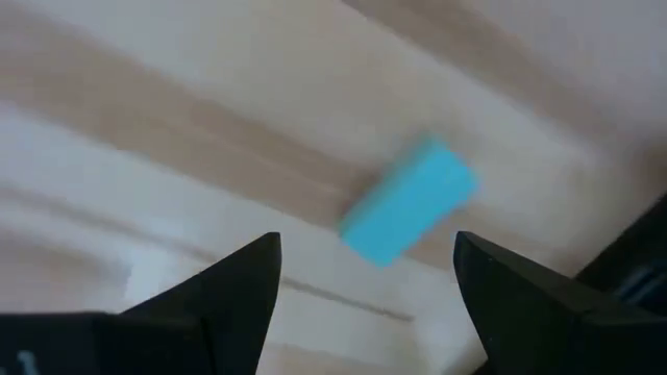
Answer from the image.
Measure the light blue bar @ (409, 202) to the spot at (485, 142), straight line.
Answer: 4.2 centimeters
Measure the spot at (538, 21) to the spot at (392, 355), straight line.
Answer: 19.1 centimeters
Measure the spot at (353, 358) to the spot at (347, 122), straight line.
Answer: 15.1 centimeters
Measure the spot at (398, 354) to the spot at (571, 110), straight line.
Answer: 16.5 centimeters
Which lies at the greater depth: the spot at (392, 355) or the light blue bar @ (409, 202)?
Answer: the spot at (392, 355)
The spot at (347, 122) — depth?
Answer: 13.3 centimeters
